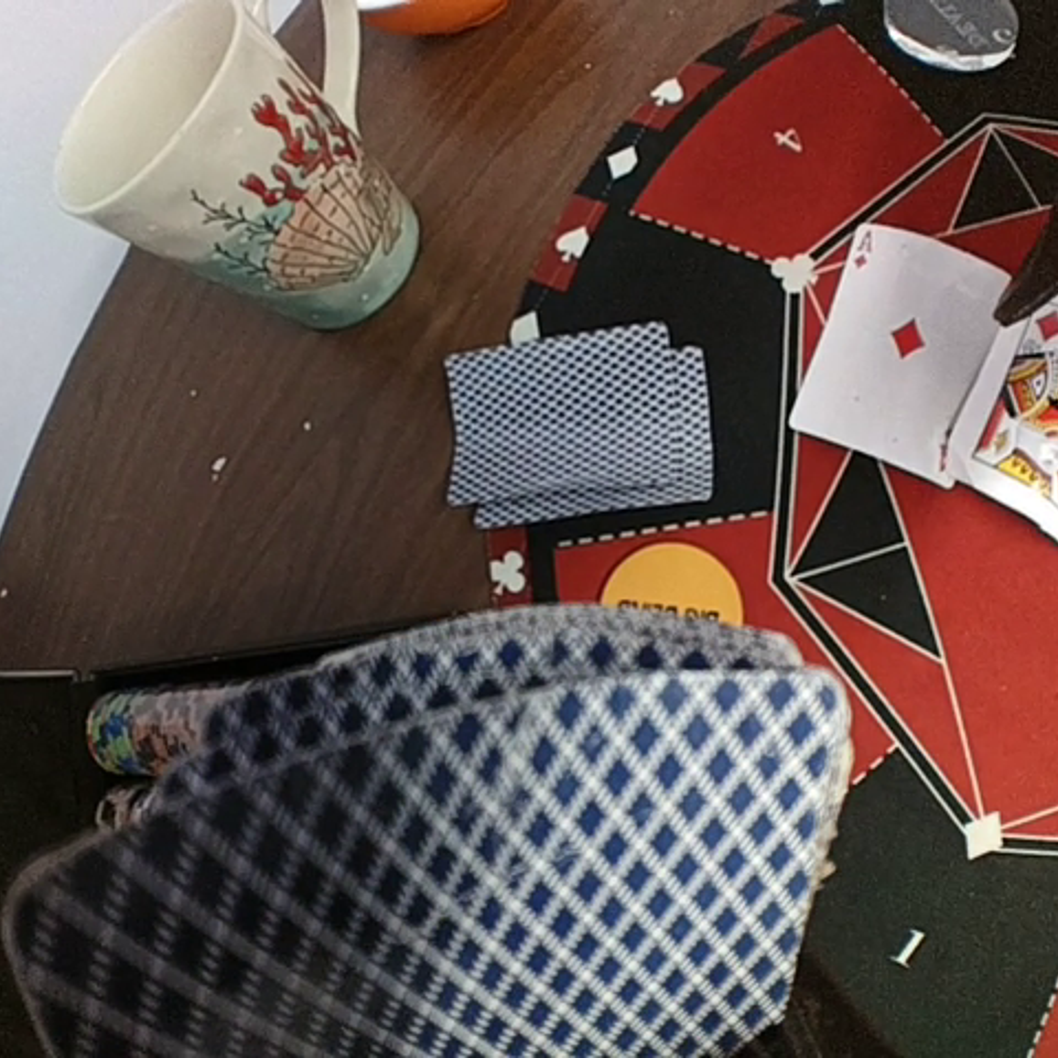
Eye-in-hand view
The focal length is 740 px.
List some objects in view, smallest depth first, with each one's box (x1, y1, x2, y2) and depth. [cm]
1. ceramic mug: [55, 0, 419, 331]; 18.1 cm
2. yellow round button: [602, 542, 743, 624]; 24.4 cm
3. poker chip stack: [86, 685, 236, 776]; 26.6 cm

